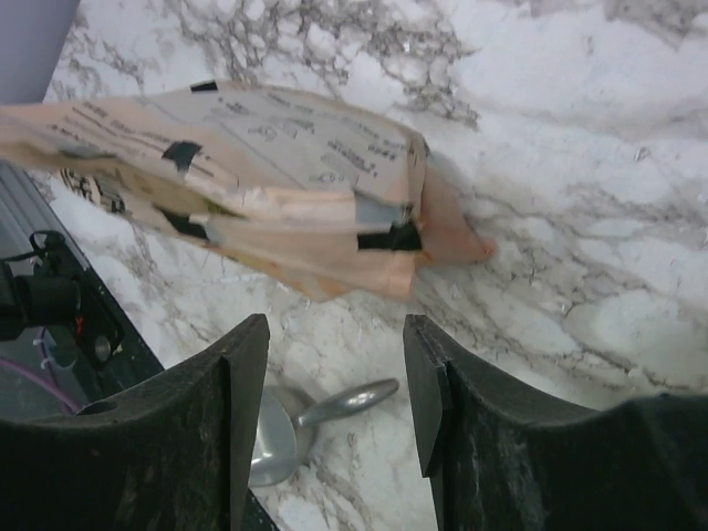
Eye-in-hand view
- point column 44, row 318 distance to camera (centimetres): 50
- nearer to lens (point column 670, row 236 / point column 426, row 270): point column 670, row 236
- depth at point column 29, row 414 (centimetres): 60
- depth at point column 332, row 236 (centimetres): 17
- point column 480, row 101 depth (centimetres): 31
